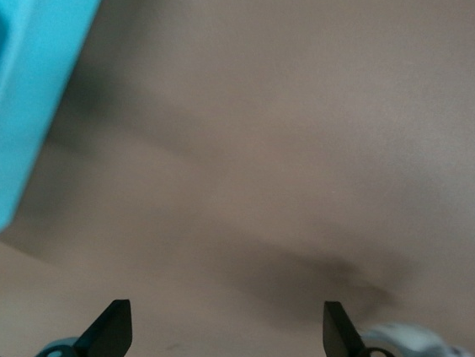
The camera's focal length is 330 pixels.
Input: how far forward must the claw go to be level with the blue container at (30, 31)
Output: To be level with the blue container, the gripper must still advance 57 millimeters.
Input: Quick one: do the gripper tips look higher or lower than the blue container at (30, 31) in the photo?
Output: In the photo, the gripper tips appear lower than the blue container at (30, 31).
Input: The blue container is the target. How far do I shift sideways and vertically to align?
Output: Aiming the tool tip at the blue container without moving forward requires 129 millimeters to the left and 163 millimeters up.
